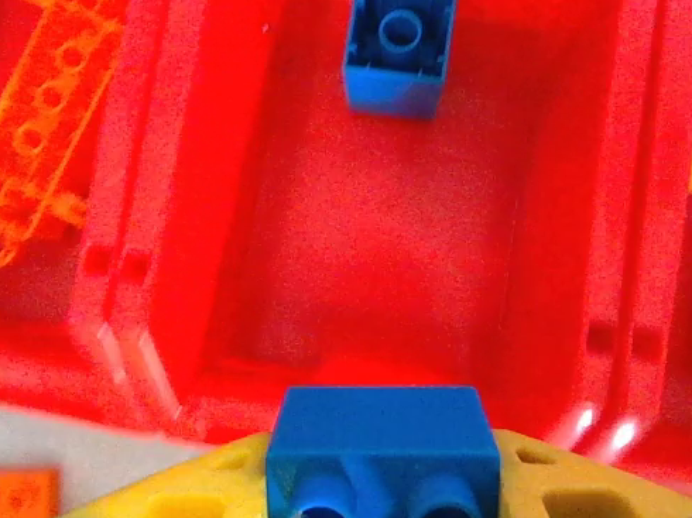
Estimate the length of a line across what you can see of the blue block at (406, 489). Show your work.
Physical span: about 3.0 cm
Edges: (267, 489), (497, 489)
Span in pixels = 497 - 267 = 230 px
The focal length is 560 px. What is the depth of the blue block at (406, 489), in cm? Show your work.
Depth = focal length * physical span / span in pixels = 560 * 3.0 / 230 = 7.3 cm
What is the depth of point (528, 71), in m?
0.207
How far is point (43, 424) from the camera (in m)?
0.212
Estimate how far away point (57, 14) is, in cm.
19.3
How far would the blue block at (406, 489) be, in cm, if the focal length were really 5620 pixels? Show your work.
Depth = focal length * physical span / span in pixels = 5620 * 3.0 / 230 = 73.3 cm
